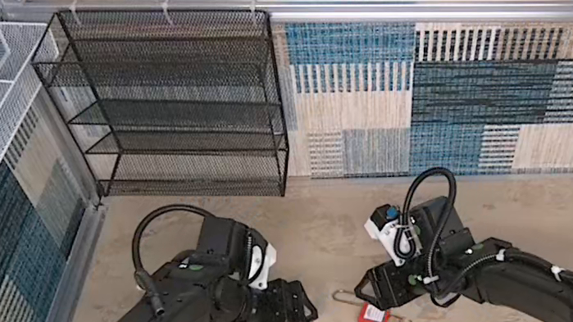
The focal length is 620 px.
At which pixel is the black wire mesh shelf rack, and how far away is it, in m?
(158, 102), 1.127 m
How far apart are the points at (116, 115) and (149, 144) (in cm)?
8.3
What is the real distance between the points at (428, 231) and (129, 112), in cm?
63.4
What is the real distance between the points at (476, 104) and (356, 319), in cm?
46.3
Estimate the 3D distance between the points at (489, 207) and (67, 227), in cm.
80.5
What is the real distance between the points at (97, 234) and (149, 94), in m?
0.283
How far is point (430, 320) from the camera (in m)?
1.029
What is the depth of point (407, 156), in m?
1.245
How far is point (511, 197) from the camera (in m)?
1.220
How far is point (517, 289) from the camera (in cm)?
71.0
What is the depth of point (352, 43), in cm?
105.5
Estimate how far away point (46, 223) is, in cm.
110.3
